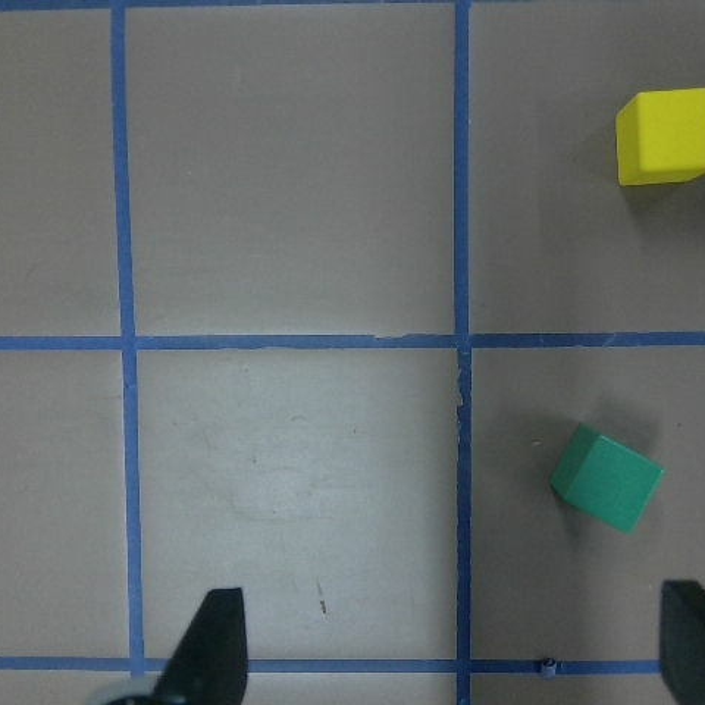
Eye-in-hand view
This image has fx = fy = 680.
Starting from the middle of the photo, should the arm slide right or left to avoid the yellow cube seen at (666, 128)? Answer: Left
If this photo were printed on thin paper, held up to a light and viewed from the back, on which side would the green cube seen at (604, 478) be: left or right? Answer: Left
